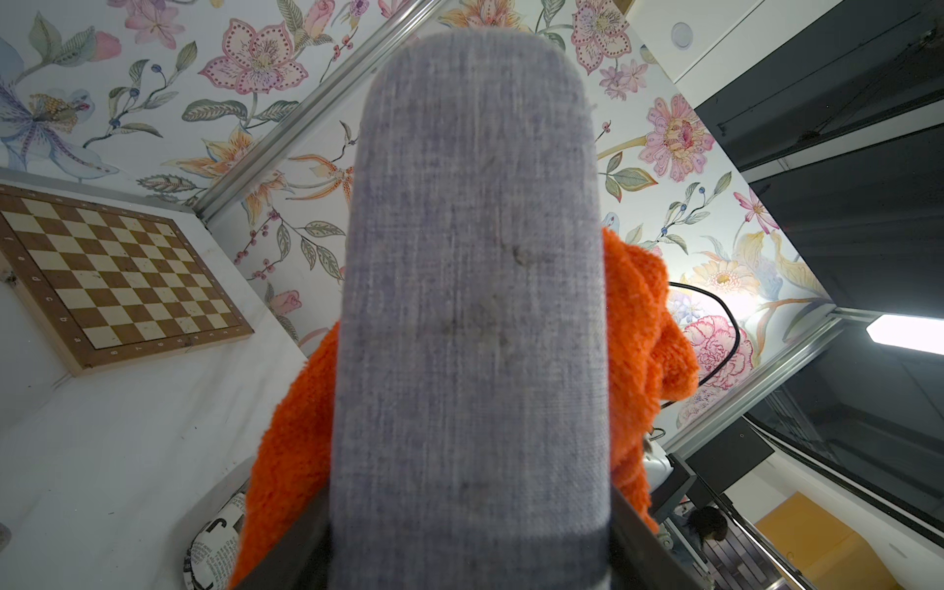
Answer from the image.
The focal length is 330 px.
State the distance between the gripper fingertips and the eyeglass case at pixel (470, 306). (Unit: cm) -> 5.4
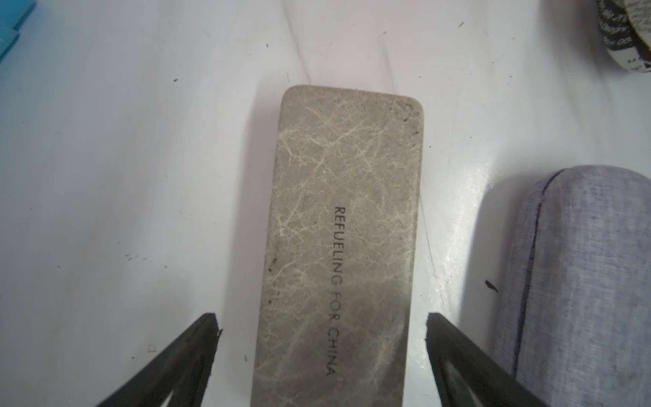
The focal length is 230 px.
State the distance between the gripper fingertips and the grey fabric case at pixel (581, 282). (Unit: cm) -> 11.5
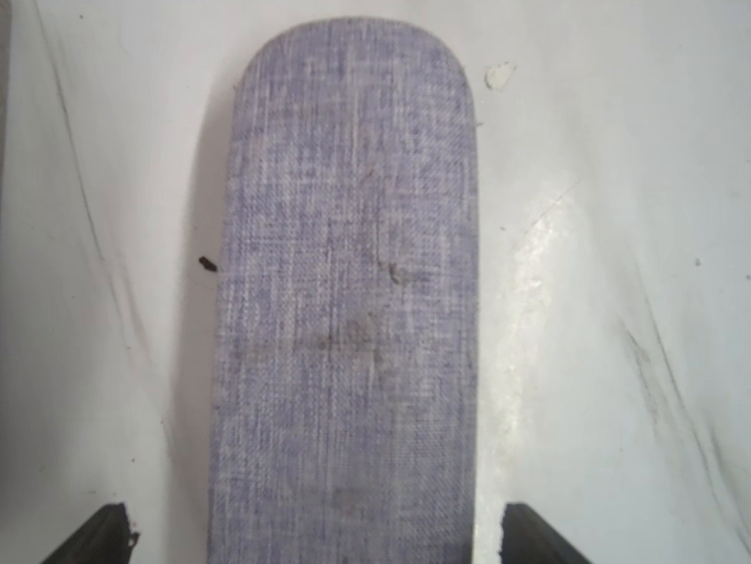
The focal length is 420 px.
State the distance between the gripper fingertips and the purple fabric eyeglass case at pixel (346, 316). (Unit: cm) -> 4.7
